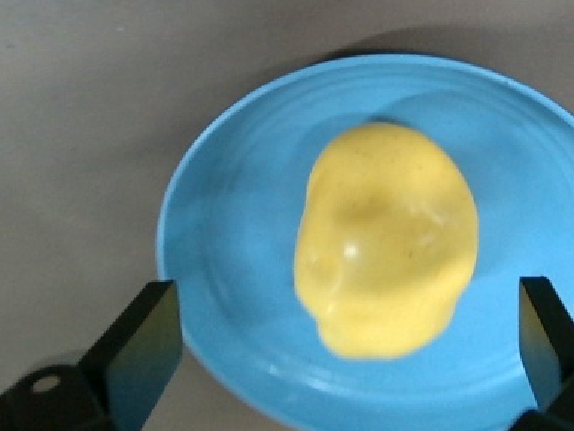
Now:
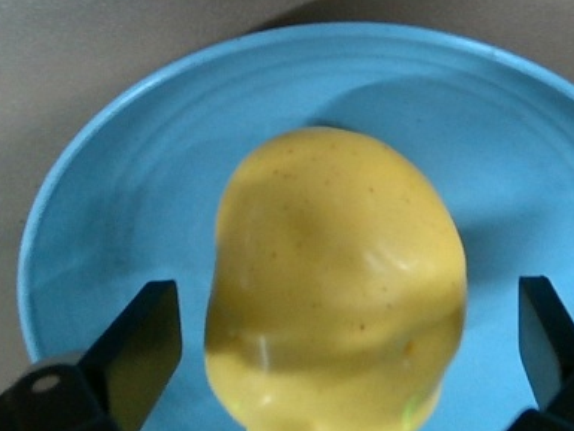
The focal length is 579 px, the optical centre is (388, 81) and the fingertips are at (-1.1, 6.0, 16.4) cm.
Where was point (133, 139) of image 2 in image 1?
[247, 123]
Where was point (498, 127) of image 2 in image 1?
[508, 132]
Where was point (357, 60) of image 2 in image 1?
[409, 78]
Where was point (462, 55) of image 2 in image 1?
[486, 81]
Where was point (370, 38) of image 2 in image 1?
[421, 63]
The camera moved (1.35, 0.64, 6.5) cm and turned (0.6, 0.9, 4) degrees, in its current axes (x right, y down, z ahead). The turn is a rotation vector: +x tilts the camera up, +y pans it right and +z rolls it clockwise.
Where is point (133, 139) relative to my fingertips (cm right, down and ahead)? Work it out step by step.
In image 1: (247, 123)
Lens distortion: small
Corrected for the turn = (247, 123) rotated by (-0.6, -0.9, -4) degrees = (241, 139)
Disparity in x = 241 − 133 = 108 px
Pixels from centre = 241 − 388 = -147 px
Depth = (focal length × move right − pixels from centre × move ahead) ÷ disparity = (579 × 1.35 − (-147) × 6.5) ÷ 108 = (781.65 − (-955.5)) ÷ 108 = 1737.15 ÷ 108 = 16.1 cm
Right of the camera = (x − centre x) × depth ÷ focal length = (133 − 388) × 16.1 ÷ 579 = -7.1 cm
Down from the camera = (y − centre y) × depth ÷ focal length = (139 − 81) × 16.1 ÷ 579 = 1.6 cm
Offset = (right, down, depth) − fingertips = (-7.1, 1.6, 16.1) − (-1.1, 6.0, 16.4) = (-6.0, -4.4, -0.3) cm
Between the fingers? no
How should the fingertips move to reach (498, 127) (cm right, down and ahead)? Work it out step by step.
In image 1: (508, 132)
Lens distortion: small
Corrected for the turn = (508, 132) rotated by (-0.6, -0.9, -4) degrees = (502, 130)
Disparity in x = 502 − 498 = 4 px, too small to triangulate
Estimated depth ≈ 16.4 cm
Right of the camera = (x − centre x) × depth ÷ focal length = (498 − 388) × 16.4 ÷ 579 = 3.1 cm
Down from the camera = (y − centre y) × depth ÷ focal length = (127 − 81) × 16.4 ÷ 579 = 1.3 cm
Offset = (right, down, depth) − fingertips = (3.1, 1.3, 16.4) − (-1.1, 6.0, 16.4) = (4.2, -4.7, 0.0) cm
Between the fingers? no
